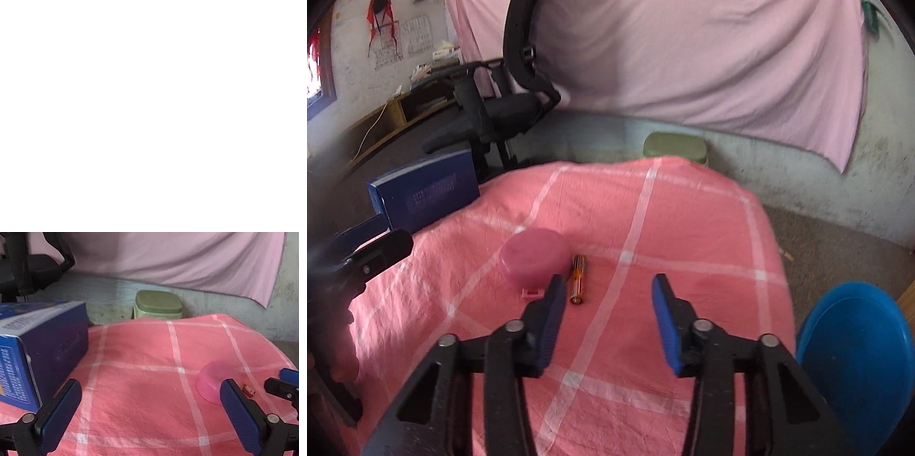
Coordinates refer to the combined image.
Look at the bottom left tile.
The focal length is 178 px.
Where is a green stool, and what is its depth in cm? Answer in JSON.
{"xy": [158, 305], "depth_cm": 83.2}
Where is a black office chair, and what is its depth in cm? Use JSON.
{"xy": [43, 269], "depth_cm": 52.2}
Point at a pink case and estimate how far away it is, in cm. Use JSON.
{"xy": [212, 383], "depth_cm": 16.8}
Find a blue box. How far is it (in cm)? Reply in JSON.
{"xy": [13, 356], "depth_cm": 9.8}
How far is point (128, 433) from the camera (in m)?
0.124
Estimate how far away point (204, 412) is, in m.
0.152
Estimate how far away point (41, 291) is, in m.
0.969
